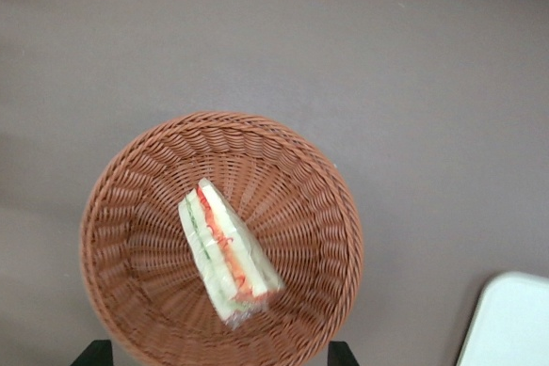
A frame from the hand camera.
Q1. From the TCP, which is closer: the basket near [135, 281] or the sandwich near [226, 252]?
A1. The sandwich

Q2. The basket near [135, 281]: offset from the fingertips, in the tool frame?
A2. 12.0 cm to the left, 5.1 cm down, 25.7 cm forward

